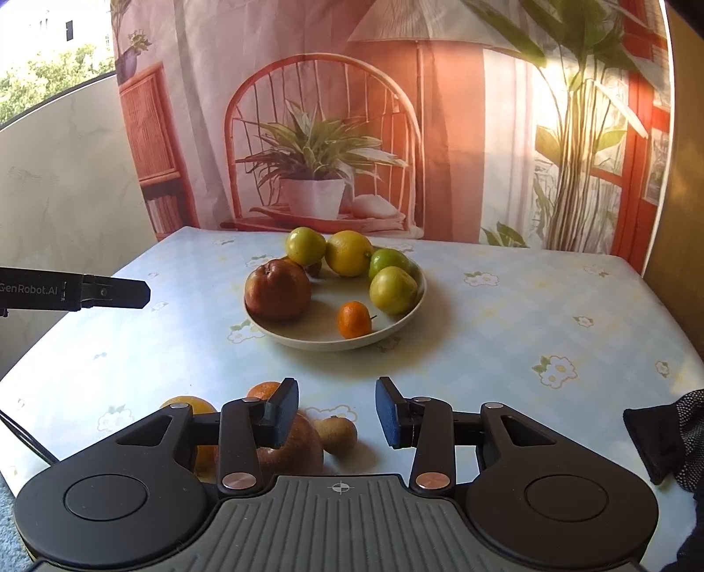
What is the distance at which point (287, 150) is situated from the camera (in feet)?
1.912

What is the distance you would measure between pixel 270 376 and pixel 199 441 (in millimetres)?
203

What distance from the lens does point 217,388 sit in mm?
278

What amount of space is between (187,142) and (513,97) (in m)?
0.669

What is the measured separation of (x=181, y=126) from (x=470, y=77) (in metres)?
0.600

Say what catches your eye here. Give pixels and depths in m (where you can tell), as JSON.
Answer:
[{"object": "black glove", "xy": [664, 440]}, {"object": "small brown fruit", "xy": [336, 433], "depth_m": 0.204}]

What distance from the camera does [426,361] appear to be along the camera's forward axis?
280 mm

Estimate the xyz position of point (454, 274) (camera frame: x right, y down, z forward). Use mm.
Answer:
(146, -40, 393)

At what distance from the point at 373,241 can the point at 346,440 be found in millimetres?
353

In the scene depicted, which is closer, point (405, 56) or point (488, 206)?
point (405, 56)

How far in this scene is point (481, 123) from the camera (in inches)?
17.67

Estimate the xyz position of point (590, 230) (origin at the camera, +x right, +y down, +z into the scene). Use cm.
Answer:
(47.2, -14.1, 46.7)

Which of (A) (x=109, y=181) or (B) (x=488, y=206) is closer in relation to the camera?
(B) (x=488, y=206)

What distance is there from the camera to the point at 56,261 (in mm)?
794

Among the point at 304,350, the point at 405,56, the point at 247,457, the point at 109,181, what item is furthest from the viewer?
the point at 109,181

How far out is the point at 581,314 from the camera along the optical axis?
11.75 inches

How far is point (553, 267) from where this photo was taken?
1.274 ft

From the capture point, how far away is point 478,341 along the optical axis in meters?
0.292
